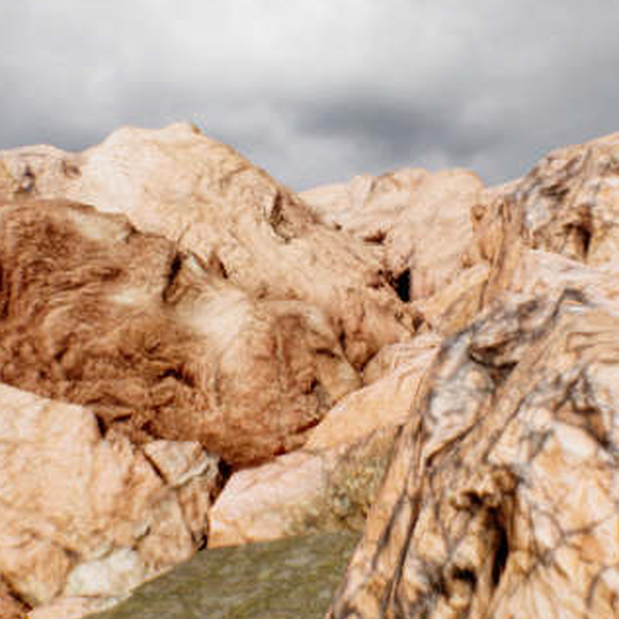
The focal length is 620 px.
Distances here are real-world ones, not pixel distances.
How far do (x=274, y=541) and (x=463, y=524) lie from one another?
41.3 ft

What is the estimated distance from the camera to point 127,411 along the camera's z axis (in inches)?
995

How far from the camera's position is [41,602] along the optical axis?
1985 centimetres

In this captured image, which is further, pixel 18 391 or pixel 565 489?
pixel 18 391

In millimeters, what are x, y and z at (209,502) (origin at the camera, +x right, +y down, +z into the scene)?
(-3654, 7077, 24193)

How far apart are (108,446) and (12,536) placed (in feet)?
13.9

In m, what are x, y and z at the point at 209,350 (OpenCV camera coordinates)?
(-4.15, 1.61, 26.78)

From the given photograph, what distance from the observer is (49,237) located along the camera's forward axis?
25790 millimetres

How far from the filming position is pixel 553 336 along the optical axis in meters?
11.9

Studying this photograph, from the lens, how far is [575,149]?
49.6m

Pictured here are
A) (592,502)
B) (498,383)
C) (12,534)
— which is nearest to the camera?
(592,502)

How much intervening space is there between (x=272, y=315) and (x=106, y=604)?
12.9 metres

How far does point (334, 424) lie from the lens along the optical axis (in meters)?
27.2

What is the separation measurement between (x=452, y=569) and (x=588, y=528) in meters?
3.02

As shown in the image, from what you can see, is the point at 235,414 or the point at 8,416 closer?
the point at 8,416

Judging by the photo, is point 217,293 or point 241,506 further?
point 217,293

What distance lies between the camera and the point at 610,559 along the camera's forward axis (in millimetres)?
8860

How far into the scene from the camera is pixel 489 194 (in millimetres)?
61628

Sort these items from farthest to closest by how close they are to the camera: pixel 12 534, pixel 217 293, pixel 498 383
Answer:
1. pixel 217 293
2. pixel 12 534
3. pixel 498 383

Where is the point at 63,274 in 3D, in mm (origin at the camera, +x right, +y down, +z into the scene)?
(-9930, -1533, 25703)

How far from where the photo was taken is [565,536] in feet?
31.0

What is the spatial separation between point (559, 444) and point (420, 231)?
6255cm

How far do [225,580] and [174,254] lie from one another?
13534 mm
